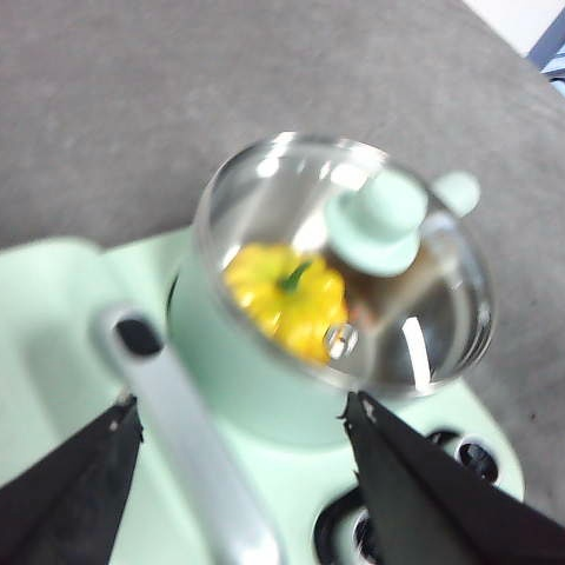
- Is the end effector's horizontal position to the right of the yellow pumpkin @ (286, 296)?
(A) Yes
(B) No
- (B)
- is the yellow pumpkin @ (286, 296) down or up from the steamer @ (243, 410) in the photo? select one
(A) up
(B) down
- (A)
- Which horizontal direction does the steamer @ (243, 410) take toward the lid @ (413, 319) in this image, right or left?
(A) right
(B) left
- (A)
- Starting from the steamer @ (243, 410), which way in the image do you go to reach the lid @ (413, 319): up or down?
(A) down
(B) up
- (B)
